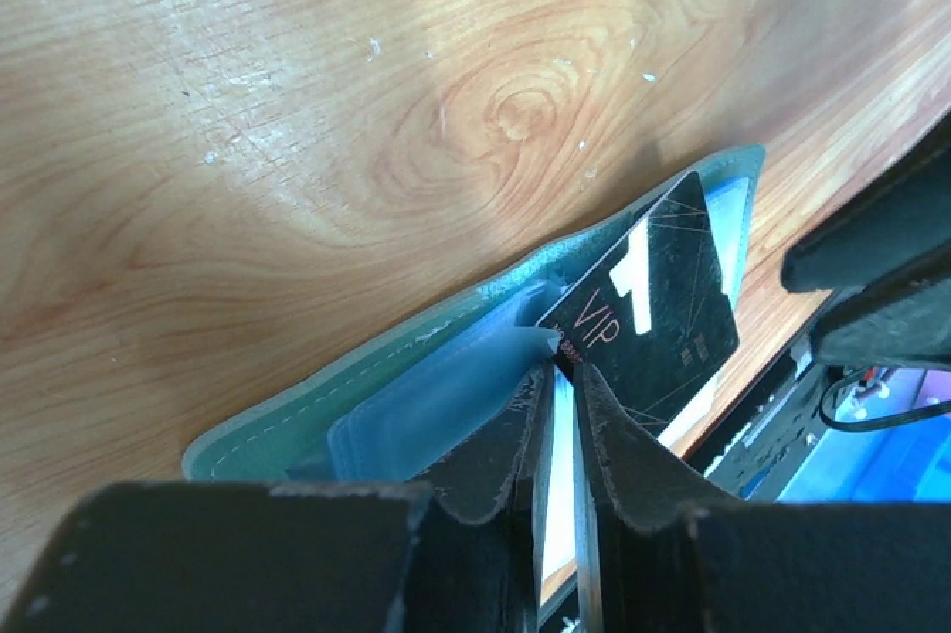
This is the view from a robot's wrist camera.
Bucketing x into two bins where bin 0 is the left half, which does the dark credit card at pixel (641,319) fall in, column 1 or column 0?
column 1

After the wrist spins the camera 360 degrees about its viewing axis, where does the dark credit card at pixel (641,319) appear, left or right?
right

